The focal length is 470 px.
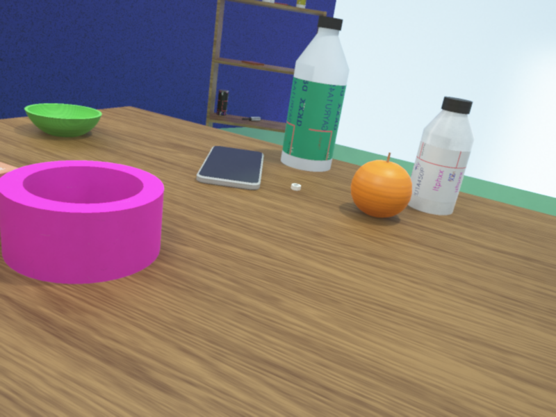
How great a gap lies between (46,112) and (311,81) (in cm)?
34.8

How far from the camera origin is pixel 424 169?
20.12 inches

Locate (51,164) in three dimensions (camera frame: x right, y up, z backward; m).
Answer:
(-0.166, 0.032, -0.343)

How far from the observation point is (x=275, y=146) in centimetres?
70.9

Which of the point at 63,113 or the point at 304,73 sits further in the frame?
the point at 63,113

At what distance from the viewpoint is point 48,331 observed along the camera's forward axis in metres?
0.244

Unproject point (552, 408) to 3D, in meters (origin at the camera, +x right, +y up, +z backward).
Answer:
(0.145, -0.106, -0.247)

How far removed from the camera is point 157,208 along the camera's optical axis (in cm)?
31.6

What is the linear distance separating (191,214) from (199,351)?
187 mm

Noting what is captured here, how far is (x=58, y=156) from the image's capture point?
512 millimetres

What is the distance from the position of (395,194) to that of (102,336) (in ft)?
0.986

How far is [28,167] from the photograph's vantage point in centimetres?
32.9

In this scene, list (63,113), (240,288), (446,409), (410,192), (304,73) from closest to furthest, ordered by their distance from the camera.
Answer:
(446,409), (240,288), (410,192), (304,73), (63,113)

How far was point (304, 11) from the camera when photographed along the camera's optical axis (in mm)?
2207

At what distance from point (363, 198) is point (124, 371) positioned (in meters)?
0.297

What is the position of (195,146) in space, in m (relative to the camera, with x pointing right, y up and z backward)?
(-0.112, 0.084, -0.636)

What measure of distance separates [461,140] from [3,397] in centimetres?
44.9

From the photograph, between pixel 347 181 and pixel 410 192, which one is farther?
pixel 347 181

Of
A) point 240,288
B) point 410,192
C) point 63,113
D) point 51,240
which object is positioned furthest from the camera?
point 63,113

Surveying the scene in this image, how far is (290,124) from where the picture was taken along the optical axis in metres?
0.602

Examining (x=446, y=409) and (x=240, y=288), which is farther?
(x=240, y=288)

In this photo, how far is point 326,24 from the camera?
0.563 m

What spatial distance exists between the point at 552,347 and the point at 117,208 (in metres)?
0.290
